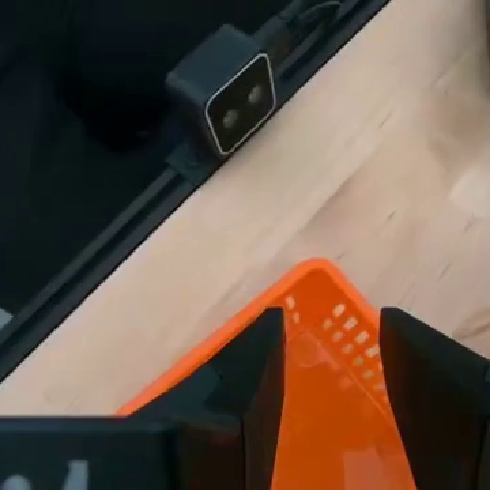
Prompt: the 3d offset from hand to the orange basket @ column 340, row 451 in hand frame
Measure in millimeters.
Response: 10mm to the right, 104mm down, 62mm forward.

